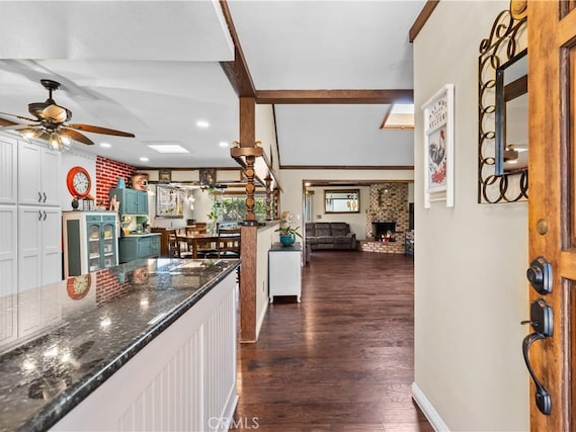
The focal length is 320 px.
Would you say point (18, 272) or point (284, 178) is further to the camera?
point (284, 178)

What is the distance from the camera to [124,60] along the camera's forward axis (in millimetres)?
2323

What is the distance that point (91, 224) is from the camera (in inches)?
209

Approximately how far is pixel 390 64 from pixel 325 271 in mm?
4611

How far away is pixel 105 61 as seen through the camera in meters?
2.49

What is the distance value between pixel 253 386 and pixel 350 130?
455 cm

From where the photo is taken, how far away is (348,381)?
2246 millimetres

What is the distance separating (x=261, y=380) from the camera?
2.29 metres

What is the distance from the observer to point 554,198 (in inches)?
29.1

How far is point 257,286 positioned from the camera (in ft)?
10.7

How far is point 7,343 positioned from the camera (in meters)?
0.73

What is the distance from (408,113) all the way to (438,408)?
4.56 meters

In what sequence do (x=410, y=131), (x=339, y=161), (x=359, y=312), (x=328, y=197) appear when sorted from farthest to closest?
(x=328, y=197), (x=339, y=161), (x=410, y=131), (x=359, y=312)

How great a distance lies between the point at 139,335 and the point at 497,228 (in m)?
1.28

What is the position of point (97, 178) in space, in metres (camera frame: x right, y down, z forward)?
(-3.59, -0.71, 6.20)

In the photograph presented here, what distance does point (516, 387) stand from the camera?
3.71 feet

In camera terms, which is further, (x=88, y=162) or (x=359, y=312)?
(x=88, y=162)

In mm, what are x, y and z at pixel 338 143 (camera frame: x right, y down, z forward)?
(983, -1403, 6109)

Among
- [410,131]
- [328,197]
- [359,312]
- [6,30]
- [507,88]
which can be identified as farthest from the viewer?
[328,197]

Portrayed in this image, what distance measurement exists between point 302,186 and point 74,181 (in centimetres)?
441

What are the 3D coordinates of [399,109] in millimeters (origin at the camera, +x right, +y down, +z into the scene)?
(1747, -1662, 4921)

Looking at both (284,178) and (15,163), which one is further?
(284,178)

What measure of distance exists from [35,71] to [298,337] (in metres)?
3.17
